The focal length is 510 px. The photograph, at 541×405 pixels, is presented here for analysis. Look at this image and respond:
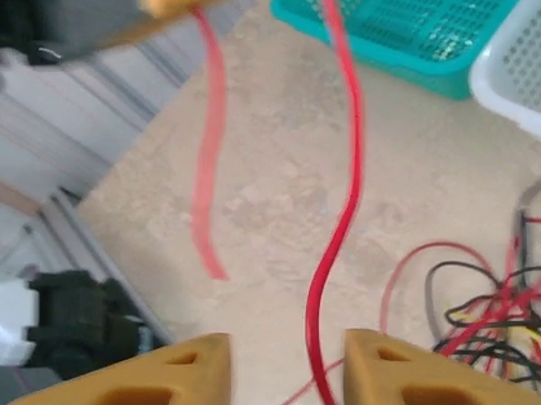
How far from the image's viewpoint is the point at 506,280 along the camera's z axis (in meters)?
0.428

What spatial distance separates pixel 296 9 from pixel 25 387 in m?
0.576

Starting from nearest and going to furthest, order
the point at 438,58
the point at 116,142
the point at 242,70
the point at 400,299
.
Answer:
the point at 400,299, the point at 438,58, the point at 242,70, the point at 116,142

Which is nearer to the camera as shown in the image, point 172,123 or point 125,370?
point 125,370

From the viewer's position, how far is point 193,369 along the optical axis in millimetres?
77

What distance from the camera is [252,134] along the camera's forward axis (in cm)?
64.3

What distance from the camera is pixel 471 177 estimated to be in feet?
1.580

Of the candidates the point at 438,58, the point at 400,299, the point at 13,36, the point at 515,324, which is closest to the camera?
the point at 13,36

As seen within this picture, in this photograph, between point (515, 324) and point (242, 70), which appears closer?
point (515, 324)

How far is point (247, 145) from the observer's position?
2.101 feet

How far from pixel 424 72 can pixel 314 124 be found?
0.189 metres

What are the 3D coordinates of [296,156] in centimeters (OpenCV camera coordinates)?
(3.1, -5.4, 59.5)

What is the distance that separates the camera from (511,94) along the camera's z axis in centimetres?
42.5

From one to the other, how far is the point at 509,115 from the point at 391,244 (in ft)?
0.558

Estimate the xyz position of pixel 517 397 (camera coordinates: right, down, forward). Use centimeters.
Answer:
(3.3, 2.6, 6.8)

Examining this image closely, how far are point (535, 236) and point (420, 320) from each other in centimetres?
12.3

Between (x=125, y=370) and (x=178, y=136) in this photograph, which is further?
(x=178, y=136)

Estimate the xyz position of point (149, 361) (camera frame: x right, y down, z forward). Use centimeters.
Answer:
(-1.9, 2.4, 8.0)

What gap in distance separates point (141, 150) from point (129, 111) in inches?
3.96

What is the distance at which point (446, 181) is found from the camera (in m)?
0.493

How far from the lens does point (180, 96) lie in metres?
0.745

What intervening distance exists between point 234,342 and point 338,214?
17.0cm

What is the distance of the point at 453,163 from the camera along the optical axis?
0.497 meters
